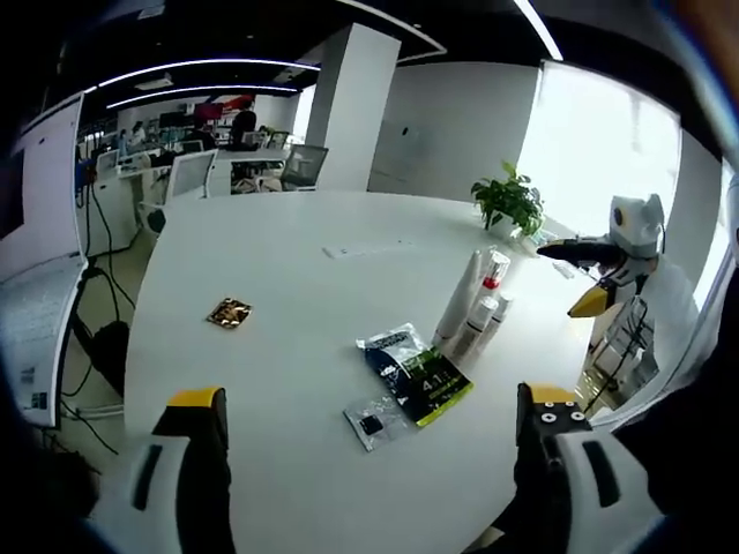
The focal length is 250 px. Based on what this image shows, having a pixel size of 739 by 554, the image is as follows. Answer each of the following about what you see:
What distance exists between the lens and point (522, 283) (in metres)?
0.68

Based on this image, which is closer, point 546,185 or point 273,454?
point 273,454

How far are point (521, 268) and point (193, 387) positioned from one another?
38.51 inches

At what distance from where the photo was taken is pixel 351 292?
0.47 metres

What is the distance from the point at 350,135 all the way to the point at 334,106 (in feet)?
1.37

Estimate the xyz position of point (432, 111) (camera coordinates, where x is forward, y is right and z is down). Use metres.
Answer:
(2.654, 0.782, -2.226)

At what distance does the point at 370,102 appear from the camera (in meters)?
2.37

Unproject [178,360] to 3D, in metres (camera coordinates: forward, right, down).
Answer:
(0.242, -0.272, 0.116)

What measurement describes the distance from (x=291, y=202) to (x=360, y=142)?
2.23 meters

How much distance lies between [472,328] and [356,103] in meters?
2.90

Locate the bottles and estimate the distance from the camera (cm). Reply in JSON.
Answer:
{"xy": [476, 302], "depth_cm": 32.8}

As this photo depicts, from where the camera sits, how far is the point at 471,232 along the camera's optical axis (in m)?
1.01

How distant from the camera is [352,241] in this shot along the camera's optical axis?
66.1 centimetres

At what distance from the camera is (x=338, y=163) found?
103.97 inches

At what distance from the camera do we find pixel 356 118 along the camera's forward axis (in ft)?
7.92

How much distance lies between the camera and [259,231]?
60.9 centimetres

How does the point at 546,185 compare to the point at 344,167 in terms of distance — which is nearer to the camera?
the point at 546,185

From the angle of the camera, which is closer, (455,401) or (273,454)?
(273,454)
